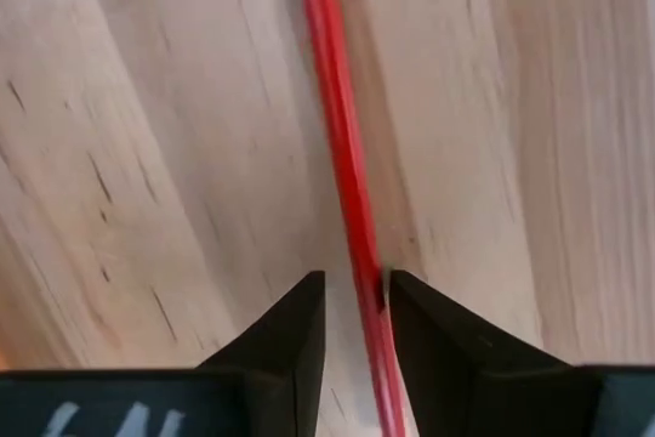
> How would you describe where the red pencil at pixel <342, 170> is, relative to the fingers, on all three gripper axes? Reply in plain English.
I can touch the red pencil at pixel <342, 170> with my fingertips by moving 0.6 cm to the left, 3.2 cm up and 0.2 cm forward.
